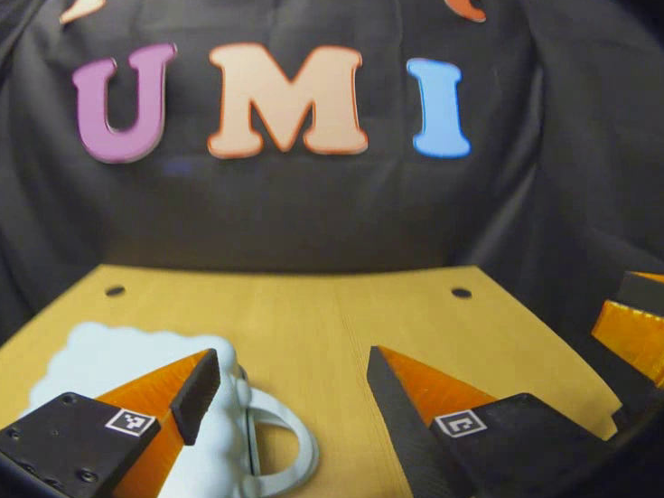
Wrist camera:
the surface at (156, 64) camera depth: 39 cm.
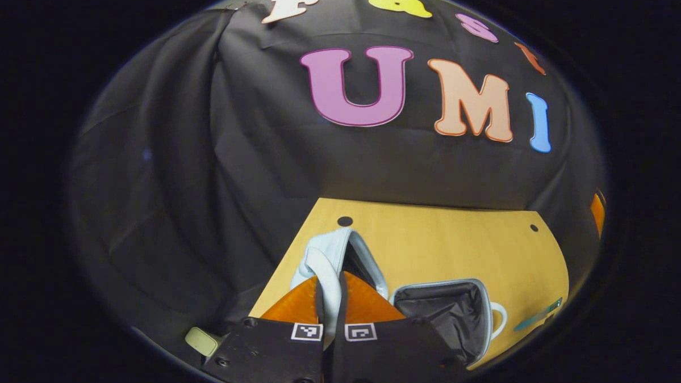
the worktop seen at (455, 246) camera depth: 43 cm.
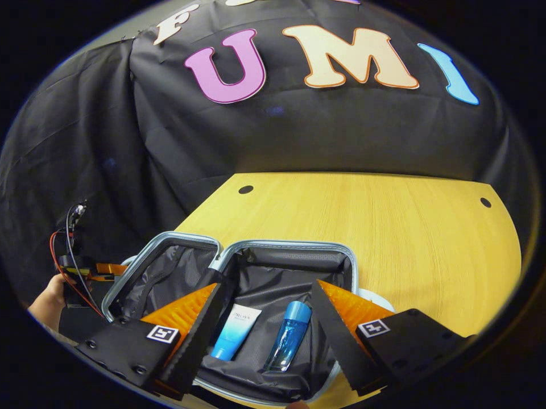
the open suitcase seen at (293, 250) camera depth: 33 cm.
